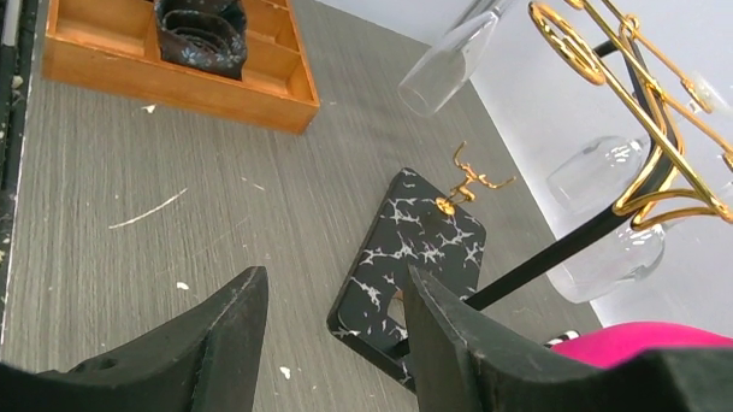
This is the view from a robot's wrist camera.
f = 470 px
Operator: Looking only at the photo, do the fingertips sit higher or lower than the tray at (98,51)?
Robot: lower
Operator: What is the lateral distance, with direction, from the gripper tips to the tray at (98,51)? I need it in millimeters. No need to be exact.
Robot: 205 mm left
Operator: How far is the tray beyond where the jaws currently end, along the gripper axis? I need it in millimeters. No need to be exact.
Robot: 283 mm
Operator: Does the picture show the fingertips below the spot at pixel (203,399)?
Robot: no
